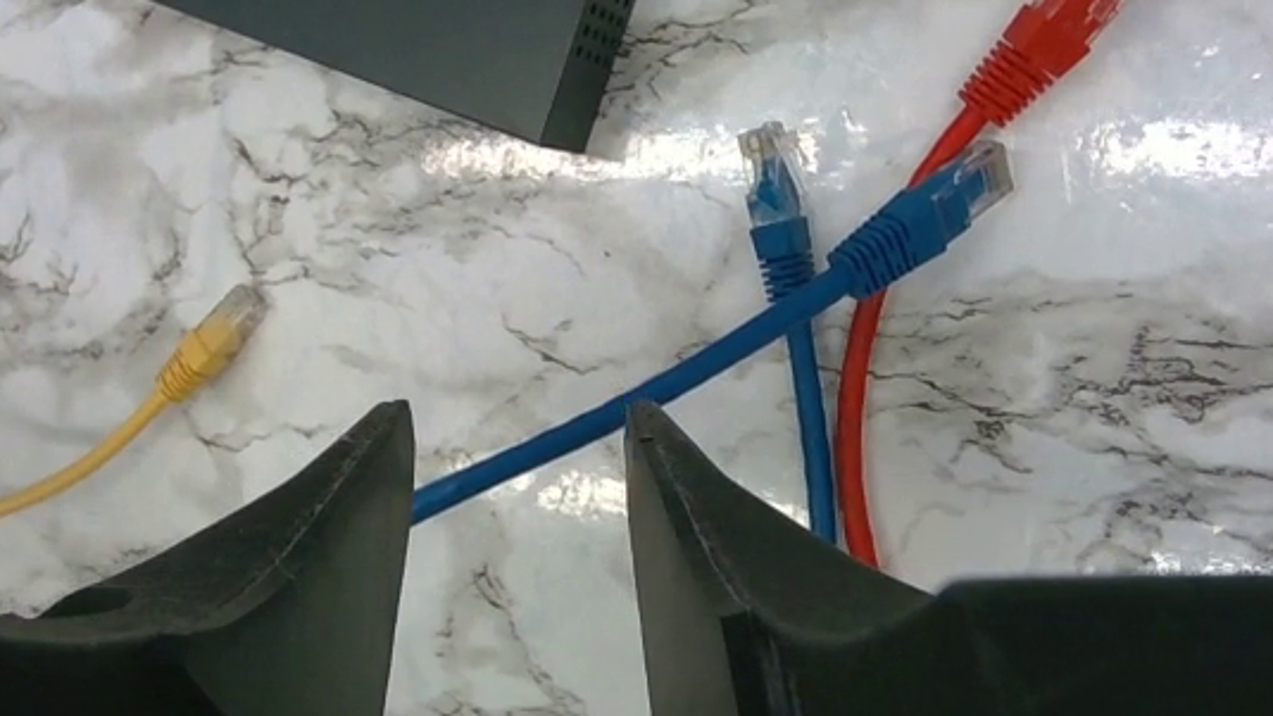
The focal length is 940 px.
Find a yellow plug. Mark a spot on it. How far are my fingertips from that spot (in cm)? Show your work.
Where the fingertips would meet: pixel (515, 428), depth ≈ 14.9 cm
Yellow plug: pixel (222, 334), depth ≈ 29.0 cm
Forward = object depth - fingertip depth = 29.0 - 14.9 = 14.1 cm
Right of the fingertips ≈ -9.7 cm
Down from the fingertips ≈ -1.1 cm
Total distance = √(forward² + right² + down²) = √(14.1² + (-9.7)² + (-1.1)²) = 17.1 cm
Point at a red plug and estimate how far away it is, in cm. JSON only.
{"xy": [1052, 32], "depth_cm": 17.9}
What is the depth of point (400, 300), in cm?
26.8
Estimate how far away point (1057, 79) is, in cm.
19.1
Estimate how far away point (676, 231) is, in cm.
23.0
